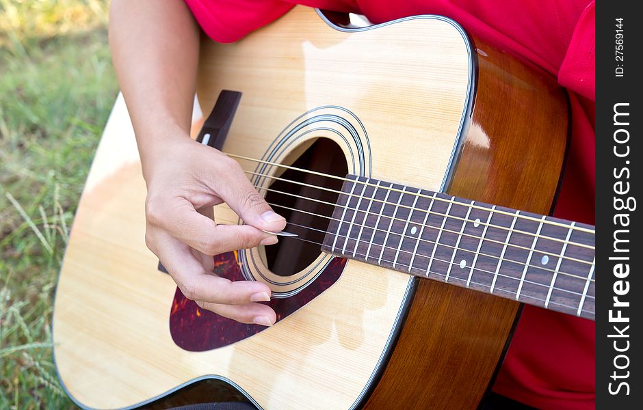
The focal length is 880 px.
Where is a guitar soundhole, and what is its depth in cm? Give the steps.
Position in the image: (307, 205)
Edges: (282, 275), (326, 138)
Size in the image = √((326 - 282)² + (275 - 138)²) = 144 px
Physical size ≈ 10.5 cm
Distance from the camera = focal length × physical size / size in the image = 880 × 10.5 / 144 = 64.2 cm
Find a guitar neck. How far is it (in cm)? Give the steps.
Position in the image: (466, 244)
Edges: (334, 212), (593, 275)
Size in the image = √((593 - 334)² + (275 - 212)²) = 267 px
Physical size ≈ 15.6 cm
Distance from the camera = focal length × physical size / size in the image = 880 × 15.6 / 267 = 51.4 cm
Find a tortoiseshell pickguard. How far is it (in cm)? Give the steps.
Position in the image: (228, 330)
Edges: (169, 331), (343, 267)
Size in the image = √((343 - 169)² + (331 - 267)²) = 185 px
Physical size ≈ 13.6 cm
Distance from the camera = focal length × physical size / size in the image = 880 × 13.6 / 185 = 64.7 cm
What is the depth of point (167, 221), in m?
0.607
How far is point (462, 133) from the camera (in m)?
0.544
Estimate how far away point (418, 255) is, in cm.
53.1
